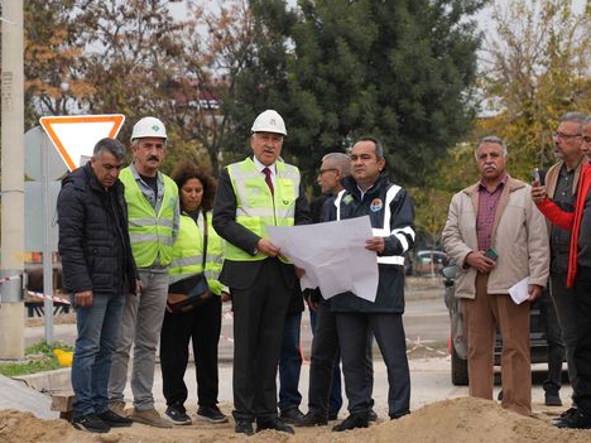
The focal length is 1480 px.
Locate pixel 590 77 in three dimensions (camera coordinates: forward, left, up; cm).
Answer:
(4551, -905, 442)

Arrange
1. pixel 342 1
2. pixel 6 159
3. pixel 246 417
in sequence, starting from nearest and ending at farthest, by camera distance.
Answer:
pixel 246 417
pixel 6 159
pixel 342 1

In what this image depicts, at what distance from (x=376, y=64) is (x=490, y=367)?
31.2m

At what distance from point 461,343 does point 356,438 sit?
491cm

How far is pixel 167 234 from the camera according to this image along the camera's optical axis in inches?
422

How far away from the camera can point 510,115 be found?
150 ft

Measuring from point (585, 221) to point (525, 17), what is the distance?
37409mm

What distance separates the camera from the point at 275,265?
9.95 meters

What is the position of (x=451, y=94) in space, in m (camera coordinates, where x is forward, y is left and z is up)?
(41.29, -4.35, 3.56)

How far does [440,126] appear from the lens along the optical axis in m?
41.4

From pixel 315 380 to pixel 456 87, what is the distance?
3113 cm

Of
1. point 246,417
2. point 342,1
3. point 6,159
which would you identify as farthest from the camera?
point 342,1

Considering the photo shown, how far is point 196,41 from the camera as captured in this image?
43.7 metres

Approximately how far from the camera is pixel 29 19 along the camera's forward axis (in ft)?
131

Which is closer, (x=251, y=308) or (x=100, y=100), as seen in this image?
(x=251, y=308)

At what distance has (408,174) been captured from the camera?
42015mm

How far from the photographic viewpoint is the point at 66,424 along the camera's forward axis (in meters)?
9.66

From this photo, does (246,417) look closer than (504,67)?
Yes

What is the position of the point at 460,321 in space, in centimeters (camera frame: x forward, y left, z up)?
(1356, -151, -91)

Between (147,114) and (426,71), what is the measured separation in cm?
813

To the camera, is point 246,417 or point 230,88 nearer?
point 246,417

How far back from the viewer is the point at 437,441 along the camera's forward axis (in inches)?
342

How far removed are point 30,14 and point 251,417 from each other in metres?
31.6
